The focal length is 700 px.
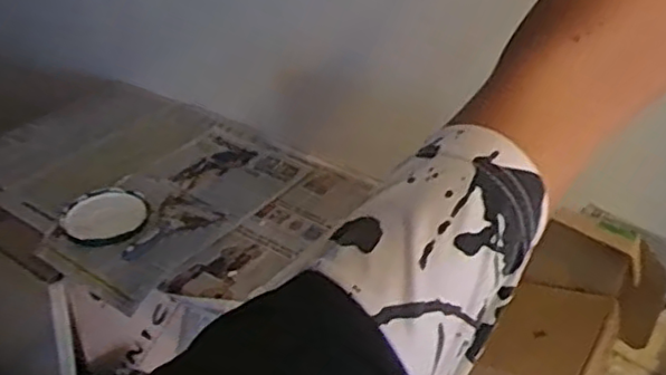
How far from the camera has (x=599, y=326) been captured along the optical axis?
103.2 centimetres

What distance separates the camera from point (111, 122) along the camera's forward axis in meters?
1.731

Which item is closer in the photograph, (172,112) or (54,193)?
(54,193)

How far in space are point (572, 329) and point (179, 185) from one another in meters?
0.861

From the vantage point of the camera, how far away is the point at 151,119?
67.51 inches

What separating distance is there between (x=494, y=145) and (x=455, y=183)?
0.074 ft

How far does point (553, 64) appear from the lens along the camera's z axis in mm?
289

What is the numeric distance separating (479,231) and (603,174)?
96.0 cm

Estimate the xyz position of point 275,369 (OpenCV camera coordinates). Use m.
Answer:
(-0.022, 0.069, 0.264)

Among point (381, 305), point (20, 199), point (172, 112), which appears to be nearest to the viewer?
point (381, 305)

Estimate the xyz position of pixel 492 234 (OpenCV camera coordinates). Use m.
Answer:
(0.060, 0.018, 0.262)

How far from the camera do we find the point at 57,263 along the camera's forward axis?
55.27 inches

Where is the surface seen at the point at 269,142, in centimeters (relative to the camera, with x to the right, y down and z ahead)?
(-16.6, -11.9, 183.4)

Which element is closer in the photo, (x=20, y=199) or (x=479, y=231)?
(x=479, y=231)

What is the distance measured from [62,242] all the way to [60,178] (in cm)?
26.0

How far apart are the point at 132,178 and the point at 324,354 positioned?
4.364 ft

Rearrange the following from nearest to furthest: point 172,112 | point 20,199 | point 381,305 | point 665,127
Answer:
point 381,305 → point 665,127 → point 20,199 → point 172,112

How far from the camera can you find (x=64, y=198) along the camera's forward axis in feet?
5.073

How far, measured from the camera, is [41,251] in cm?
140.6

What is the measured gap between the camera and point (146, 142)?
1.653 m

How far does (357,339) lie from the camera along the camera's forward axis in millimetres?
256

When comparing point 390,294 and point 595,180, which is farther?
point 595,180

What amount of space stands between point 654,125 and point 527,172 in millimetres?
919
